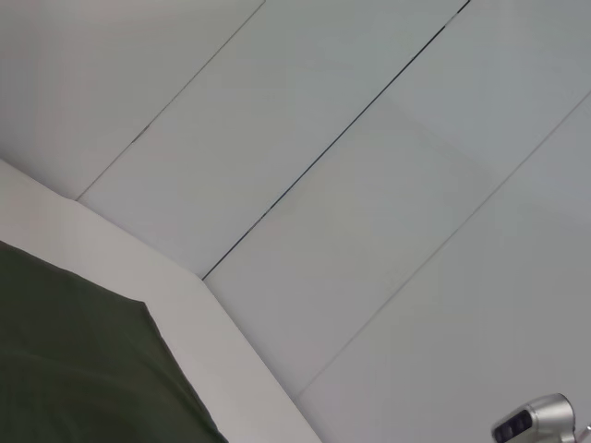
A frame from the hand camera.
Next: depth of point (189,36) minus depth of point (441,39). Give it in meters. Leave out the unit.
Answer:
-0.32
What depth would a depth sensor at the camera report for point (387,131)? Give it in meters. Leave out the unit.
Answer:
1.27
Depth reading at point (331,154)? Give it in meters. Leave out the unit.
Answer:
1.32
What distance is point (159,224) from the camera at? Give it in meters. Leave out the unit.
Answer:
1.18
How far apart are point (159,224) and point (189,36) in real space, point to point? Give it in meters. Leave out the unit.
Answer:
0.40
